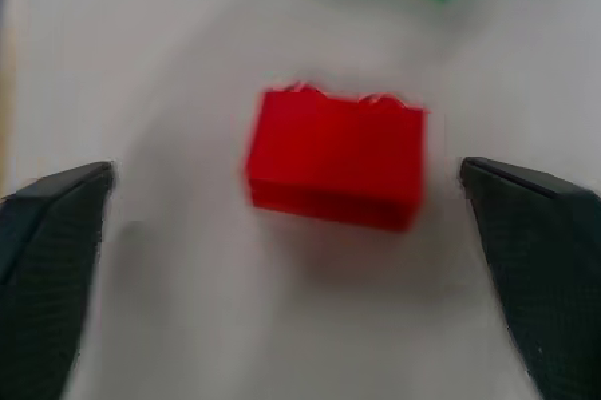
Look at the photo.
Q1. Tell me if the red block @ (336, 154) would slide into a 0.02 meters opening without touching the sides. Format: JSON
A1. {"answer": false}

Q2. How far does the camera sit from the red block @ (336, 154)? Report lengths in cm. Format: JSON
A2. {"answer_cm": 9.3}

